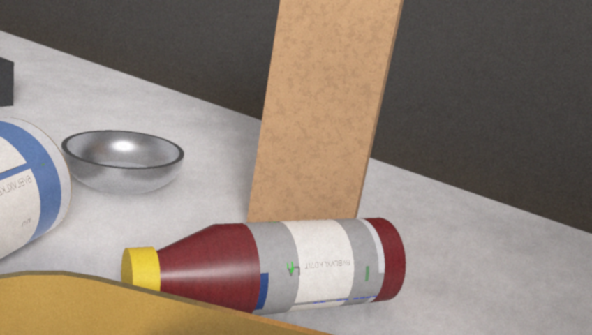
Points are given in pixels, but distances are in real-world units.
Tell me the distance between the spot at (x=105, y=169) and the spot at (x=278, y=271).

179 millimeters

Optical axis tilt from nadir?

72°

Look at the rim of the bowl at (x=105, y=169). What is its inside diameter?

84 millimeters

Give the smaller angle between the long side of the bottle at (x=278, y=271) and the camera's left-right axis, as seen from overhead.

25°

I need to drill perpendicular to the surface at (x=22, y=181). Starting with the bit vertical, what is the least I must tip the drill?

60°

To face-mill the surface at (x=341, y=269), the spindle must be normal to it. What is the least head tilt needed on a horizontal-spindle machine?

21°

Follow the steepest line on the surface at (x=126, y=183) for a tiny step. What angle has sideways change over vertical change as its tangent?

25°

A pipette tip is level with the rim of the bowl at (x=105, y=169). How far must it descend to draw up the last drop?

23 millimeters

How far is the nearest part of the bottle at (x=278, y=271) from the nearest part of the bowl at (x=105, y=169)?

116 millimeters

